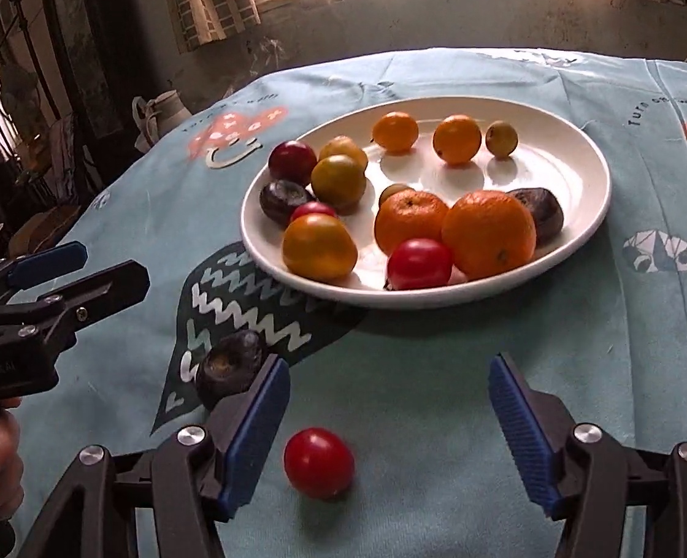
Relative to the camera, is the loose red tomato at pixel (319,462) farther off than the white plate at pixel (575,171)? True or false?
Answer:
False.
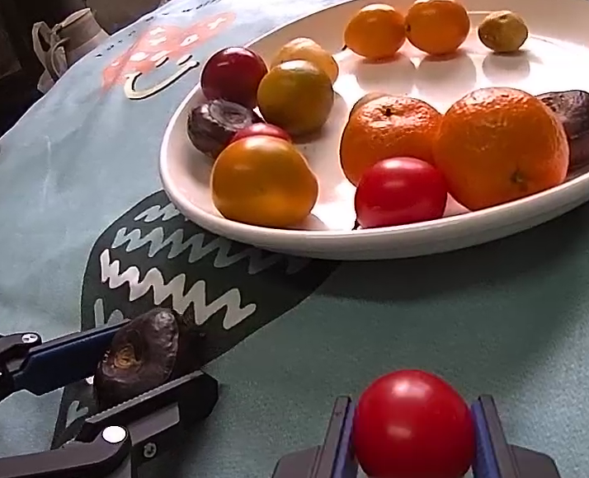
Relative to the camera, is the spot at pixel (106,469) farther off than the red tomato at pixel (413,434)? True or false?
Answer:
True.
